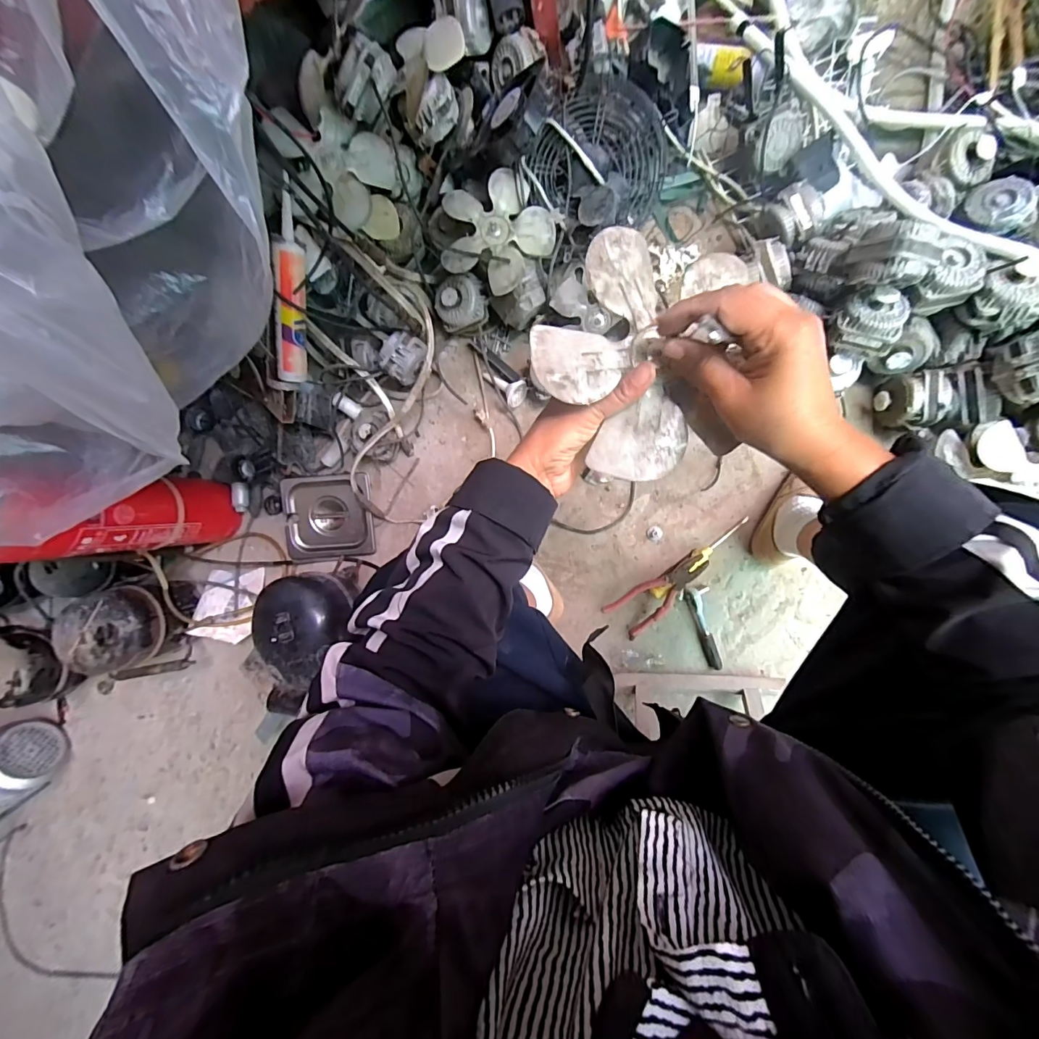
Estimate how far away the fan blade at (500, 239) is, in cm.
74.0
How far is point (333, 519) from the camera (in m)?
0.862
